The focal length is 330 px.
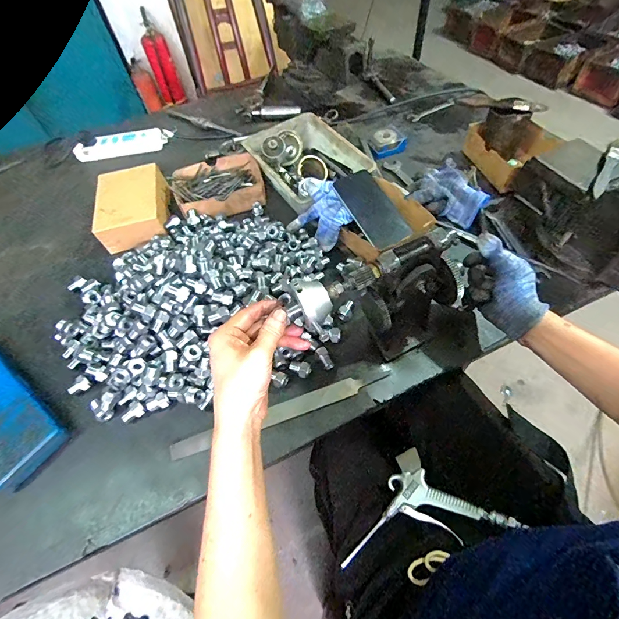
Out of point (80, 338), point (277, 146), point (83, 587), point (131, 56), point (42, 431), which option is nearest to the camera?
point (83, 587)

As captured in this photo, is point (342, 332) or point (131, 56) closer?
point (342, 332)

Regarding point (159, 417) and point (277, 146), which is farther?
point (277, 146)

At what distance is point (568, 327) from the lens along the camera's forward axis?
38.3cm

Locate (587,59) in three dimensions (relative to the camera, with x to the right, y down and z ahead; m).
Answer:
(1.537, -1.386, 1.852)

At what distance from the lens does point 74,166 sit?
79.5cm

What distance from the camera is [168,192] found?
683 mm

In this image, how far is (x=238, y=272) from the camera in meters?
0.508

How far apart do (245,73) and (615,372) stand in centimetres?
183.2

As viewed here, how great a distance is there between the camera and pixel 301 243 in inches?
23.31

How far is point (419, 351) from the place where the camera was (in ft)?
1.583

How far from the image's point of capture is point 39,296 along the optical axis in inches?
24.17

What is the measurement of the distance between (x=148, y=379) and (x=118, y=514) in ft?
0.529

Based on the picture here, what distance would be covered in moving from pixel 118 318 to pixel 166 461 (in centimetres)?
20.7

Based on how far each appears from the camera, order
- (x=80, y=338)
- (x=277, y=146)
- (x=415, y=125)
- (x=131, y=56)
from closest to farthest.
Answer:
(x=80, y=338), (x=277, y=146), (x=415, y=125), (x=131, y=56)

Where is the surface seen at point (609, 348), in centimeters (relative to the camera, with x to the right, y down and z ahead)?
(32.7, 4.3, 36.5)

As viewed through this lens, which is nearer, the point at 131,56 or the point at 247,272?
the point at 247,272

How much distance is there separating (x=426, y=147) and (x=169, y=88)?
6.133 ft

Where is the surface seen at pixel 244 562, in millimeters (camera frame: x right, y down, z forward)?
(-49, 191, 252)

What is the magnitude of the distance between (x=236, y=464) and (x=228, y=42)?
72.25 inches

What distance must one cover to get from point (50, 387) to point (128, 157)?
58.0 centimetres

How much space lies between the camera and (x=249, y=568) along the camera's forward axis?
0.824 feet

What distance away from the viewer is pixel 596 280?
525 mm
